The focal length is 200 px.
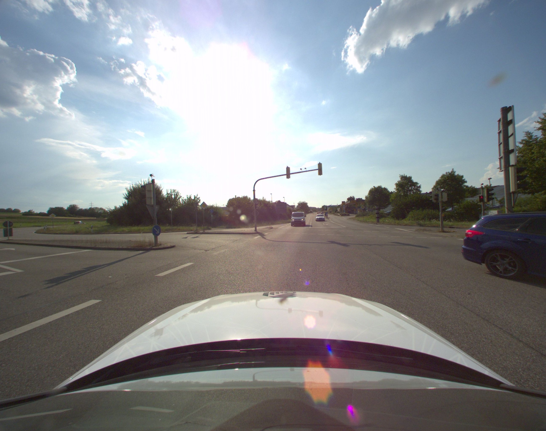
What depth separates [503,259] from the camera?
4671 mm

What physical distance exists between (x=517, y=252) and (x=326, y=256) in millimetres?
4634

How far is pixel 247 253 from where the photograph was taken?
27.6ft

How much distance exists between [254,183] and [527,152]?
22237mm

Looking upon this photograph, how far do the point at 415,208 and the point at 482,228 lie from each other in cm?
2761

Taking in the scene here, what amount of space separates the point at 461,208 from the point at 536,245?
27.8 m

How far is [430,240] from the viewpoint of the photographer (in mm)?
10547

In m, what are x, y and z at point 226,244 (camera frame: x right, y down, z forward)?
(-2.85, 1.70, 11.50)

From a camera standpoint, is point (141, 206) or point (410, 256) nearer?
point (410, 256)

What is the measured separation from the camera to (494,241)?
4787 mm

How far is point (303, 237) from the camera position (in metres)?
13.5

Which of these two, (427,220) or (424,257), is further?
(427,220)

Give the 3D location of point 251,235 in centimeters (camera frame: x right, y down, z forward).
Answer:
(-205, 169, 1663)

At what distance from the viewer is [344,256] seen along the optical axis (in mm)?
7479

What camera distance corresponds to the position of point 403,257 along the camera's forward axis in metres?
7.00

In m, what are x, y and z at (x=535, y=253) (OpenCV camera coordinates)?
(5.26, 0.78, 4.15)

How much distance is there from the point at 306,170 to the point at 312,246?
11614mm

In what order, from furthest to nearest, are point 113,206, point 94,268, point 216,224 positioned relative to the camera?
point 113,206 > point 216,224 > point 94,268

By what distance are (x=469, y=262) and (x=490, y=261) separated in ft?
1.68

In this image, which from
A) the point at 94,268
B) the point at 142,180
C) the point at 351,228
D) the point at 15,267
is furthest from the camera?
the point at 142,180

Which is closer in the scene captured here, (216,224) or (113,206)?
(216,224)

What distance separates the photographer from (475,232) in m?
5.17

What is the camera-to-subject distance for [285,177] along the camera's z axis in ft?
67.9
